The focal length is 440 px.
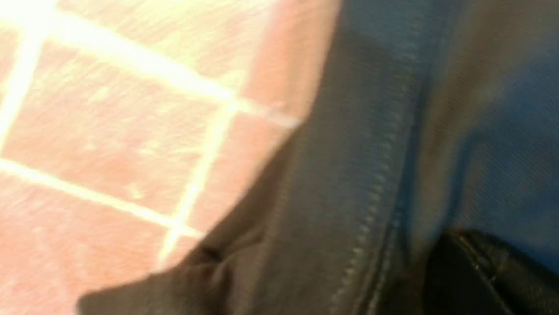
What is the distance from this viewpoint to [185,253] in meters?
0.12

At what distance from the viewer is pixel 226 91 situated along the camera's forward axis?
0.12 m

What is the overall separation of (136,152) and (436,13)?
87 millimetres

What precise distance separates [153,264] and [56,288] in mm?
27

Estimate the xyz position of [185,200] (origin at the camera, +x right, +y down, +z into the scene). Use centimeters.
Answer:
(-2.6, 1.2, 12.2)

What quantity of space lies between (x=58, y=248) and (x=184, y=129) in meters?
0.05

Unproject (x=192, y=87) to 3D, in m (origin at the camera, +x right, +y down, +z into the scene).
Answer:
(-0.022, -0.018, 0.116)

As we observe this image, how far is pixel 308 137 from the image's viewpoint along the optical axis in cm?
11.2

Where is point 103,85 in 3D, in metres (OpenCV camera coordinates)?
(-0.044, -0.018, 0.113)

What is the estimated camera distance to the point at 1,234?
4.67 inches

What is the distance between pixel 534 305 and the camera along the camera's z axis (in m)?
0.09

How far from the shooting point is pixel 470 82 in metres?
0.12

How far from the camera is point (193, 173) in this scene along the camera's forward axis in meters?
0.12

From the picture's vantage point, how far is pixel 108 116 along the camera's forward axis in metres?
0.12

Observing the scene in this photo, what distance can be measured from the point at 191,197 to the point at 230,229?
0.01m

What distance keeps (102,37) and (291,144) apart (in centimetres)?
5.4

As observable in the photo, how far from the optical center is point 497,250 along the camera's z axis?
0.346 ft
